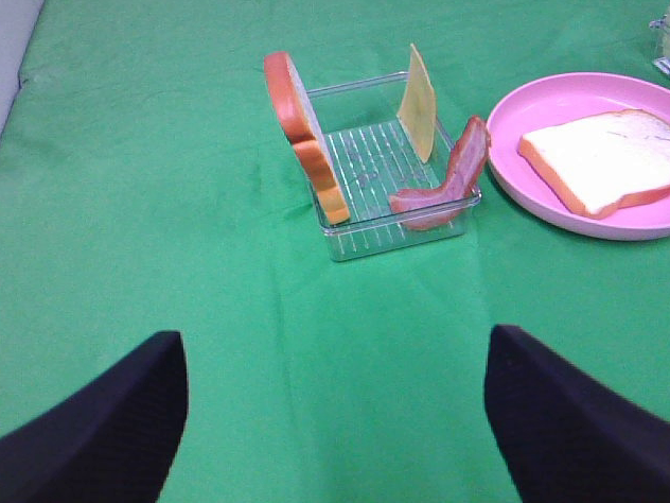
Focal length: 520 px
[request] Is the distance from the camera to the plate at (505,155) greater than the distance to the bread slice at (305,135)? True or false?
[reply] true
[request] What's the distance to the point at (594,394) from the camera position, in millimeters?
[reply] 88 mm
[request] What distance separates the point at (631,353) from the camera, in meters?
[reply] 0.376 m
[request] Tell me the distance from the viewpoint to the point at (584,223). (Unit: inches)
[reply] 16.5 in
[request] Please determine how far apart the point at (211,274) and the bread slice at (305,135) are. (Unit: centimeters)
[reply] 14.8 cm
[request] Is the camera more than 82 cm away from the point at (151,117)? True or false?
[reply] false
